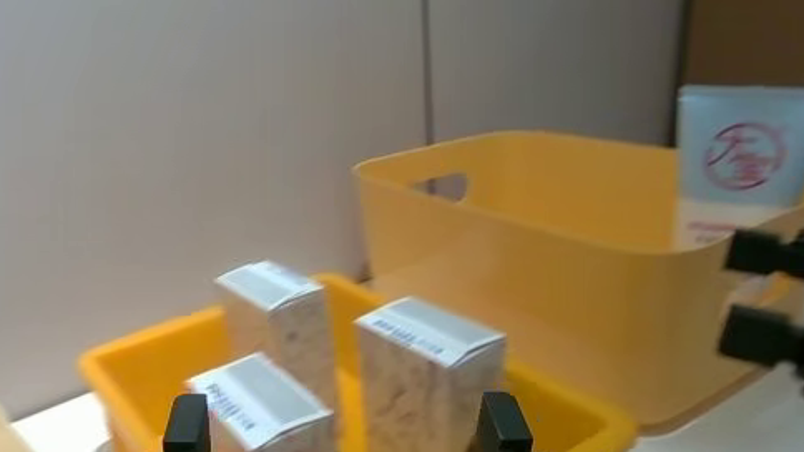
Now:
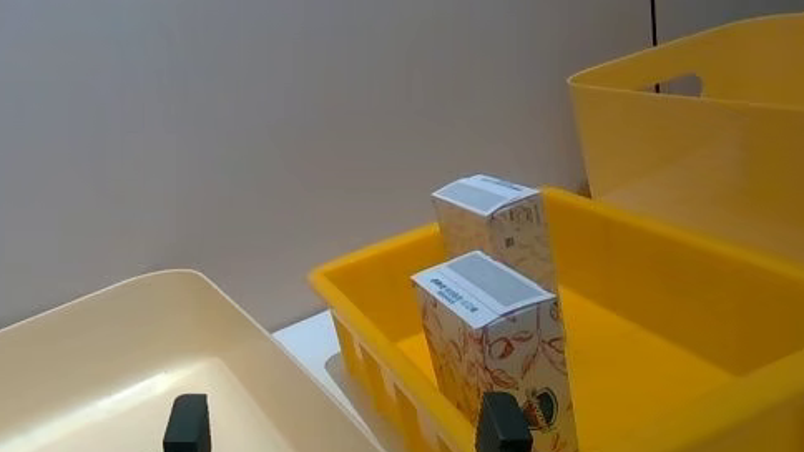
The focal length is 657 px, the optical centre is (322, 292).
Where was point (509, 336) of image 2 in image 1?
out of view
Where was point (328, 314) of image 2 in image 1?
[99, 393]
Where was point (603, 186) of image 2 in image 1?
[384, 267]
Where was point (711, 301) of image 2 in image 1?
hidden
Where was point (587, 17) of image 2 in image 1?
[372, 111]
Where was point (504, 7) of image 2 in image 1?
[296, 92]
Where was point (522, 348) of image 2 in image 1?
out of view
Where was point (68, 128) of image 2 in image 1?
out of view
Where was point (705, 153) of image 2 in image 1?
[469, 255]
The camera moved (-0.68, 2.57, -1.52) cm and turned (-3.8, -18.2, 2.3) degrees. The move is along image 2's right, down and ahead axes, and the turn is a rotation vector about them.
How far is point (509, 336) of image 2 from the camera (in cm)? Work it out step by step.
Match in image 1: out of view, so can't triangulate
Depth by eye ~ 24.7 cm
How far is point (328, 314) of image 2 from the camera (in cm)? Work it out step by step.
Match in image 1: (99, 393)
Lens distortion: small
With the camera's turn undone = (99, 393) rotated by (3.8, 18.2, -2.3) degrees = (320, 349)
Disparity in y = 349 - 314 = 35 px
Pixels from centre = 349 - 292 = 57 px
Depth = (focal length * move down - pixels from centre * move ahead) / disparity = (657 * 2.57 - 57 * (-1.52)) / 35 = (1688.49 - (-86.64)) / 35 = 1775.13 / 35 = 50.7 cm
